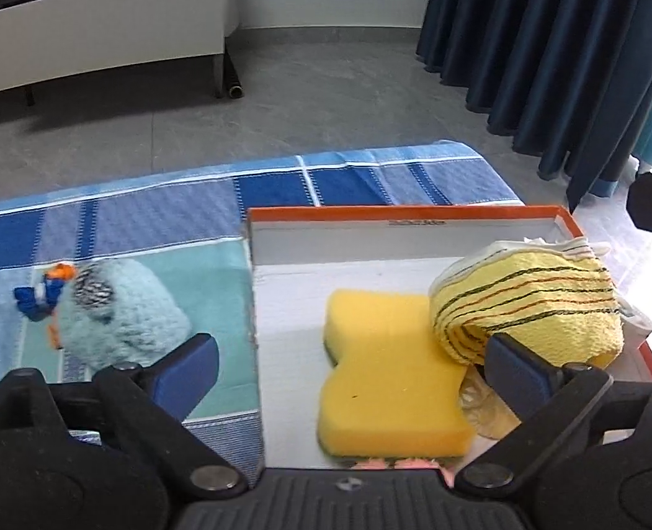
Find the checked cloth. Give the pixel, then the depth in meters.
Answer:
(45, 233), 0.307 meters

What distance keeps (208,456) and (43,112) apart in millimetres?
1361

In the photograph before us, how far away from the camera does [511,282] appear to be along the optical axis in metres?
0.187

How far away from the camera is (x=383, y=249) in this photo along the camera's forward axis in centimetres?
31.0

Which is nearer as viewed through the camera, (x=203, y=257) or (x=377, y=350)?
(x=377, y=350)

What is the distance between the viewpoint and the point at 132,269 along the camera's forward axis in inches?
8.87

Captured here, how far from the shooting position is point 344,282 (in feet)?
0.971

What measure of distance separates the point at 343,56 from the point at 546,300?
144.7 centimetres

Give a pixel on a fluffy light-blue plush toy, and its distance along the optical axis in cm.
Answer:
(120, 313), 21.6 cm

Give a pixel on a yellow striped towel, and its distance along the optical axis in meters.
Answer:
(535,307), 0.176 meters

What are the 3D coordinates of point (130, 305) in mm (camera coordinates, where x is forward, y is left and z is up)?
(215, 97, -21)

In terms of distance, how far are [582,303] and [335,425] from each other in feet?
0.375

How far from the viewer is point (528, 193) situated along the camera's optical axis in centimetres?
101.7

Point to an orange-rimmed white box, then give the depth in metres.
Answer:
(417, 215), 0.298 metres

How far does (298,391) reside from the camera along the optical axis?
0.244 meters

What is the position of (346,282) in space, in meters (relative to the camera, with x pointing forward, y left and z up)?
(0.295, -0.013, -0.011)

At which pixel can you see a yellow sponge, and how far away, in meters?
(386, 381), 0.187 meters

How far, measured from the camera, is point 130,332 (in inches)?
8.55

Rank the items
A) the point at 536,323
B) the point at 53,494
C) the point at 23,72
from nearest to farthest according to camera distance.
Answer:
1. the point at 53,494
2. the point at 536,323
3. the point at 23,72

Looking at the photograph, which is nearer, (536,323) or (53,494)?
(53,494)

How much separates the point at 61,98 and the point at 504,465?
143.3 centimetres

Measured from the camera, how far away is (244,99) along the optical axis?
1.189 m
